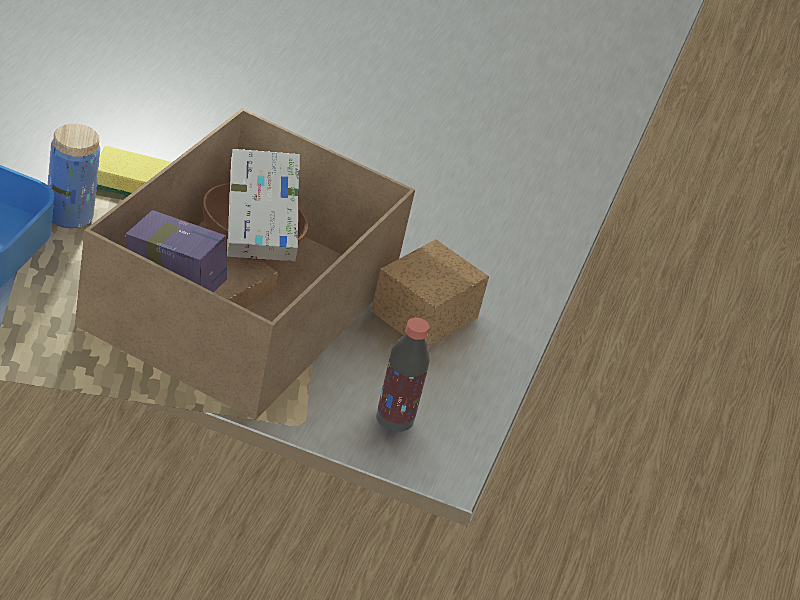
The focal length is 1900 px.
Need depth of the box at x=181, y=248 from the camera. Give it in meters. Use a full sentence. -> The image puts the box at x=181, y=248 at a depth of 2.54 m.
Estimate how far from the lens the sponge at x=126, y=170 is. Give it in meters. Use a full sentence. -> The camera is separated from the sponge at x=126, y=170 by 2.91 m.
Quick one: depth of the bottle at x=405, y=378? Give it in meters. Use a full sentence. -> The estimated depth of the bottle at x=405, y=378 from the camera is 2.55 m.
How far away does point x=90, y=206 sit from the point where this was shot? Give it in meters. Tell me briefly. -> The distance from the camera to point x=90, y=206 is 2.81 m.
